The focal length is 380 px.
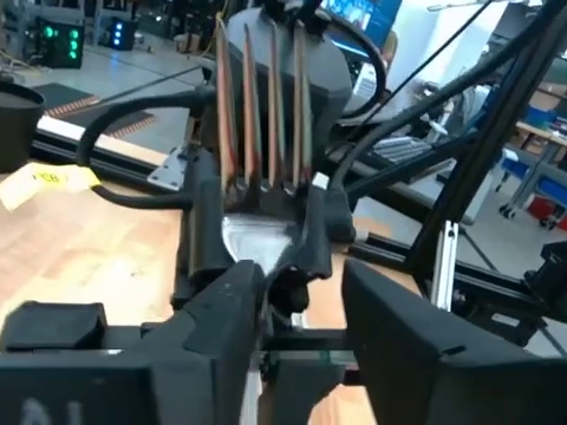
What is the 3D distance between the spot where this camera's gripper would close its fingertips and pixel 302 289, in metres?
0.032

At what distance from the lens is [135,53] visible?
5.461 metres

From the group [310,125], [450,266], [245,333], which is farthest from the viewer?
[450,266]

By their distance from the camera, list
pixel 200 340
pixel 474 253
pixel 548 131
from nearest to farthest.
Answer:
pixel 200 340
pixel 474 253
pixel 548 131

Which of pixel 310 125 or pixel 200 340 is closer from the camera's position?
pixel 200 340

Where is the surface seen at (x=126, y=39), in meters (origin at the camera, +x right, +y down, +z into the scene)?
(-2.238, -2.474, 5.350)

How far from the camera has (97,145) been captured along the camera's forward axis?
0.620 meters

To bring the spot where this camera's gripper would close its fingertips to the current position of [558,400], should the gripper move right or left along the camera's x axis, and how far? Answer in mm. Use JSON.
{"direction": "right", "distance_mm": 23}

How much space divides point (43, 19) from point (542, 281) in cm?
486.3

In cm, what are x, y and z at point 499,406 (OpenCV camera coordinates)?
(2.6, 2.3, 4.7)

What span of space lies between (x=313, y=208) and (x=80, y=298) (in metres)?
0.307

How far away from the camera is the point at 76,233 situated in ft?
1.411

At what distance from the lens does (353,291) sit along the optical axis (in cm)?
9.6

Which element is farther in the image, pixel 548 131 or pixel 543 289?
pixel 548 131

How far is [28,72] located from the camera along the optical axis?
3409 mm

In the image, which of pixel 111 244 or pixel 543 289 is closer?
pixel 111 244

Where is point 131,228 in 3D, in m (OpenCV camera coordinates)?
(-0.193, 0.020, 0.477)

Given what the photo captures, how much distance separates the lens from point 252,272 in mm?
97

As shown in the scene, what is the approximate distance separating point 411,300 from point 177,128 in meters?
3.539

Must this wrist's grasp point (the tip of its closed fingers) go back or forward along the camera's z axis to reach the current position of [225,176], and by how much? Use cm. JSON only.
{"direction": "forward", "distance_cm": 2.3}

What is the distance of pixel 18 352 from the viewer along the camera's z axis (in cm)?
12.9

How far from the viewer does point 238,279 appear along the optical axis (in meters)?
0.091

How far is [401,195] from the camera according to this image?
80.3cm

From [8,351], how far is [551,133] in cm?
474.4

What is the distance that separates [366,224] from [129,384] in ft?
2.291

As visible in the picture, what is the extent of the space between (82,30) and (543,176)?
204.32 inches

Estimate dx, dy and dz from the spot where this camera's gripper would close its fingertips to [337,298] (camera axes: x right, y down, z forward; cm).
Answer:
(6.4, 8.9, 38.4)
